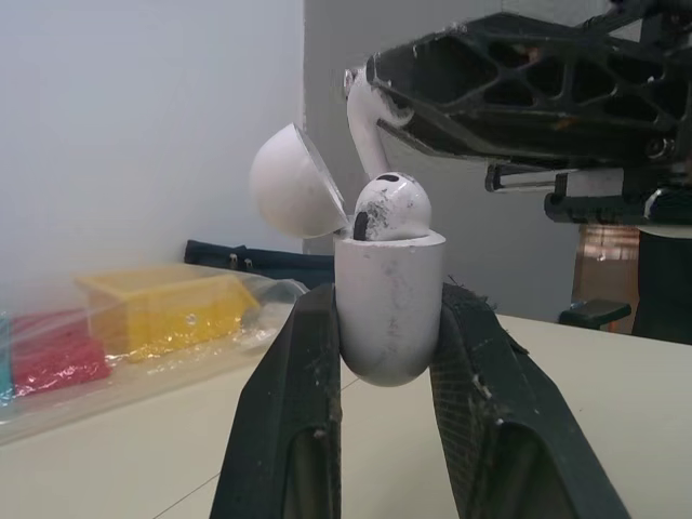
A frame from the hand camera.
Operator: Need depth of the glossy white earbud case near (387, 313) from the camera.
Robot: 7.5 centimetres
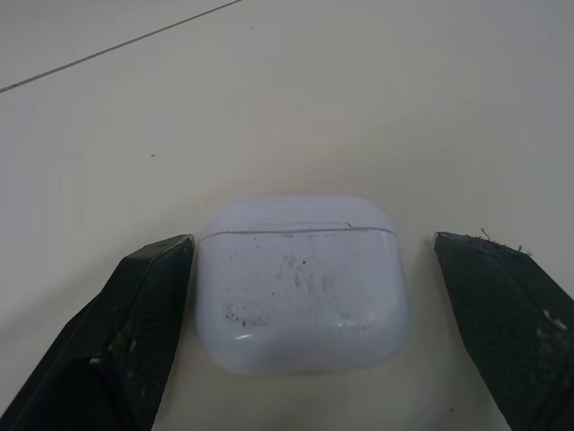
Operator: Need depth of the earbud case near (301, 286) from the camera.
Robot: 7.6 centimetres
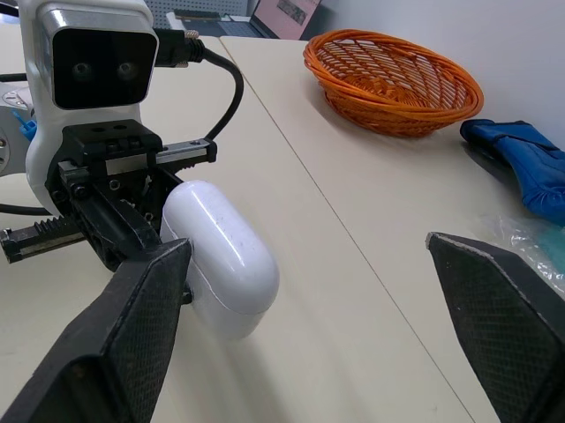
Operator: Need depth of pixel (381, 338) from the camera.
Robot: 28.1 centimetres
